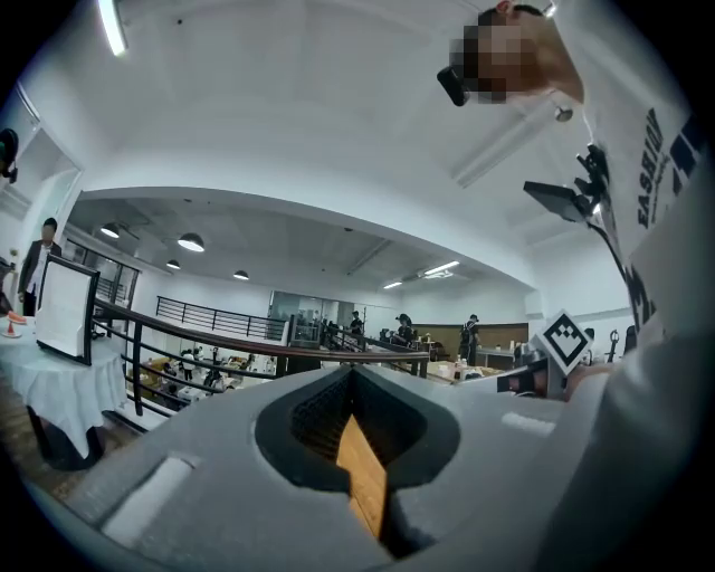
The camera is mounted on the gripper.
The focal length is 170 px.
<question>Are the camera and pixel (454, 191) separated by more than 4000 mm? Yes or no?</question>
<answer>No</answer>
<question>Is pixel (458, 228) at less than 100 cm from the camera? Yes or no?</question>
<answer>No</answer>
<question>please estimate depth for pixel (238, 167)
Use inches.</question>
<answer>Estimated at 48.9 in.</answer>
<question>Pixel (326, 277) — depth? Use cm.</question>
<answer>Approximately 641.4 cm.</answer>
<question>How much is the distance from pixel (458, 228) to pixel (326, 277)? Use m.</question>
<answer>Just about 5.069 m.</answer>
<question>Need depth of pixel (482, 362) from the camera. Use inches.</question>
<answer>That's 155.4 in.</answer>
